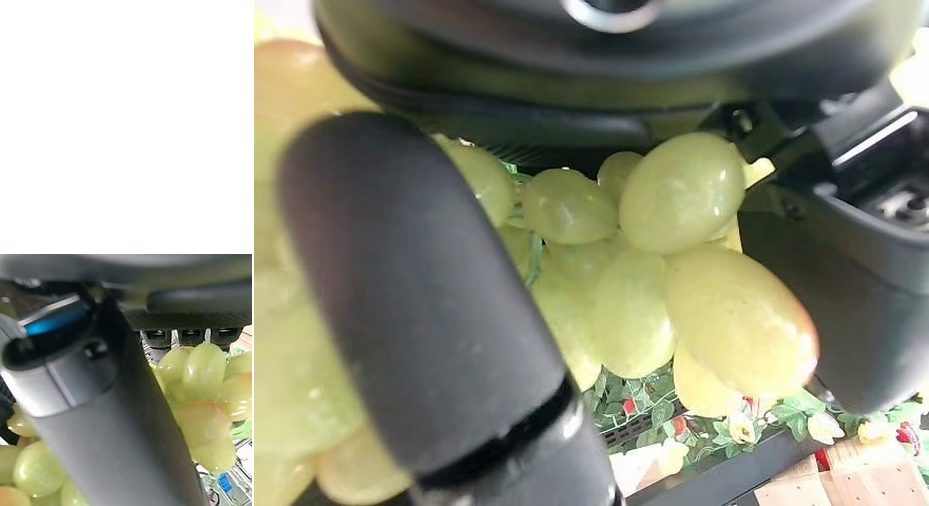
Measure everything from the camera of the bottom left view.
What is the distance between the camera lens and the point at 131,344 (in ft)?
0.202

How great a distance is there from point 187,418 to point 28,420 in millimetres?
83

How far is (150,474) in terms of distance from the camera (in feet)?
0.200

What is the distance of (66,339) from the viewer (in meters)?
0.056

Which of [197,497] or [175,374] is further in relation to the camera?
[175,374]

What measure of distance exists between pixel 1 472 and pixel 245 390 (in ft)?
0.396

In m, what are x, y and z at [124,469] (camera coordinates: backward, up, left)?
(-0.060, -0.024, 0.000)

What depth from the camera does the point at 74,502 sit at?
106mm

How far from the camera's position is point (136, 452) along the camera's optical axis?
60 millimetres

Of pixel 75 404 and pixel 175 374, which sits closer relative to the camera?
pixel 75 404

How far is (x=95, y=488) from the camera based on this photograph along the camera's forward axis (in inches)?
2.51

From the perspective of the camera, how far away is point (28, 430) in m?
0.127

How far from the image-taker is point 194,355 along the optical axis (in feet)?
0.329

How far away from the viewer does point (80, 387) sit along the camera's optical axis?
5.5 centimetres

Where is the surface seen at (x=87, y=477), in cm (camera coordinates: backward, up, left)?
(-6.3, -2.7, 1.0)

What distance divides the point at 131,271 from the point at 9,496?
4.28 inches

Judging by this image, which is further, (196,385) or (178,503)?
(196,385)

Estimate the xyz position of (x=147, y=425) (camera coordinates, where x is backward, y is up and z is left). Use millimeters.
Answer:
(-62, -12, -6)

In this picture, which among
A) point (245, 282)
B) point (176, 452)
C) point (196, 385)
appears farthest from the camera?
point (196, 385)

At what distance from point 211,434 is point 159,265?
67mm

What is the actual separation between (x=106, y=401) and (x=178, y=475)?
3.3 cm

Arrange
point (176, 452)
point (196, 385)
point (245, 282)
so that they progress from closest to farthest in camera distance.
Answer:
point (245, 282), point (176, 452), point (196, 385)

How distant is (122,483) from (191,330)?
0.256ft
